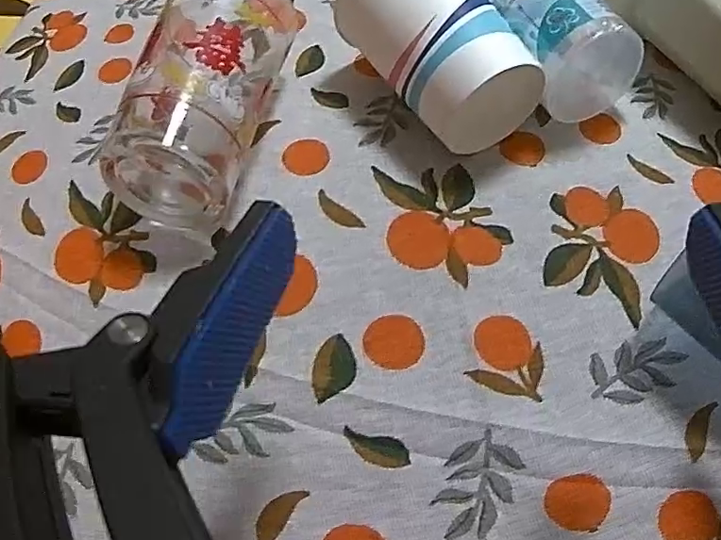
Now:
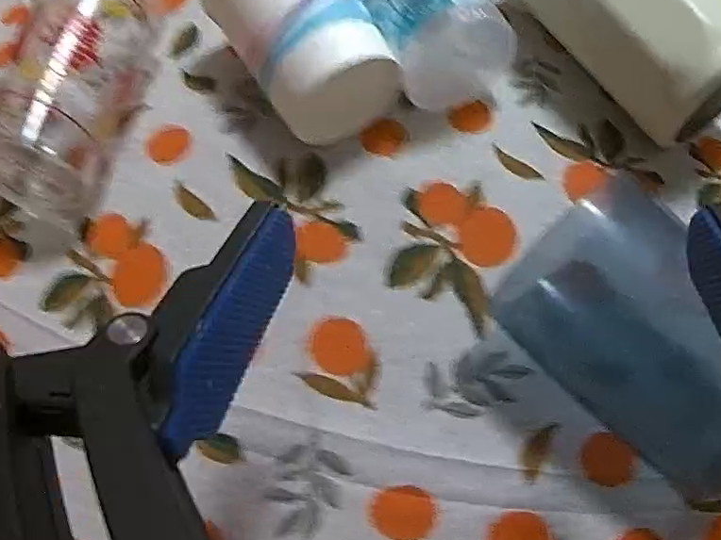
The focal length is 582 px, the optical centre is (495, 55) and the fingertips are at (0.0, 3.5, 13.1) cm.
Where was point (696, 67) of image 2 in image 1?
out of view
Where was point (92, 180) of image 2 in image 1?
[232, 189]
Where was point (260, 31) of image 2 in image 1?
[404, 44]
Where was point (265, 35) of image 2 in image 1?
[409, 47]
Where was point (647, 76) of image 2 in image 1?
out of view
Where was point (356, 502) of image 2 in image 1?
[530, 496]
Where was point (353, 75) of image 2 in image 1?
[504, 85]
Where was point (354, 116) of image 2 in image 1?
[502, 126]
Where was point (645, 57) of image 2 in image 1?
out of view
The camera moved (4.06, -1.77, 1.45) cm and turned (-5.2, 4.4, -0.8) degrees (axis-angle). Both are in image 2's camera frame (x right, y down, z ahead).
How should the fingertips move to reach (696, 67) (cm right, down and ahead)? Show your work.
In image 1: out of view, so can't triangulate
Depth by eye ≈ 22.9 cm
Right of the camera ≈ 8.3 cm
Down from the camera ≈ 0.5 cm
Offset = (right, down, depth) − fingertips = (8.3, 0.5, 22.9) − (0.0, 3.5, 13.1) = (8.3, -3.0, 9.8) cm
Between the fingers? no
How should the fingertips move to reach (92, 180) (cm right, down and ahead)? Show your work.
In image 1: (232, 189)
Lens distortion: too large to triangulate
Depth by eye ≈ 18.3 cm
Right of the camera ≈ -15.7 cm
Down from the camera ≈ 4.9 cm
Offset = (right, down, depth) − fingertips = (-15.7, 4.9, 18.3) − (0.0, 3.5, 13.1) = (-15.7, 1.4, 5.2) cm
Between the fingers? no
